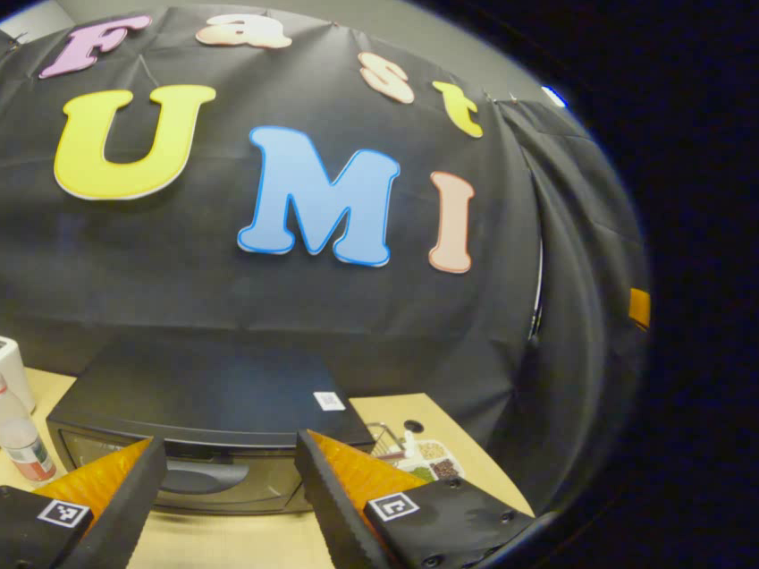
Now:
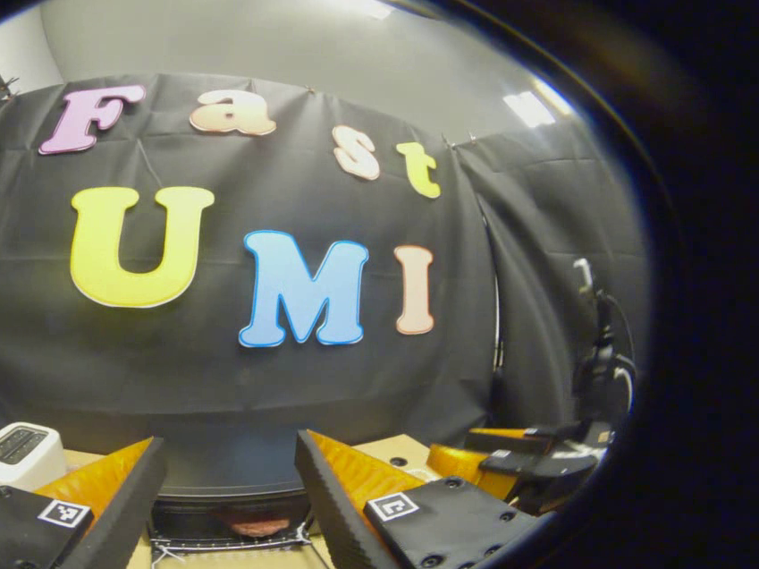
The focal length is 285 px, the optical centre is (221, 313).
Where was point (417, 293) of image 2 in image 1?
[454, 227]
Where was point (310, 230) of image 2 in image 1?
[330, 136]
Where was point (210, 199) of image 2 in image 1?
[211, 94]
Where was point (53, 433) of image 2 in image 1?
[11, 343]
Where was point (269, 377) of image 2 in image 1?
[272, 291]
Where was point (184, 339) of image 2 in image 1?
[170, 239]
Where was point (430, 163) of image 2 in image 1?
[471, 106]
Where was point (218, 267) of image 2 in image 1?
[218, 161]
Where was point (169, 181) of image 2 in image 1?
[167, 82]
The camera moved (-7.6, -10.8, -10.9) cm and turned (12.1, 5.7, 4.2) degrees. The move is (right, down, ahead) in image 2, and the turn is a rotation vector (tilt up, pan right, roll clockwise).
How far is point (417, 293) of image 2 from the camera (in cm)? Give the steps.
Same point in image 1: (454, 227)
Lens distortion: too large to triangulate
Depth by eye ~ 73.6 cm
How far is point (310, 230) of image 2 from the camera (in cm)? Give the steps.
Same point in image 1: (330, 136)
Lens distortion: too large to triangulate
Depth by eye ~ 69.3 cm
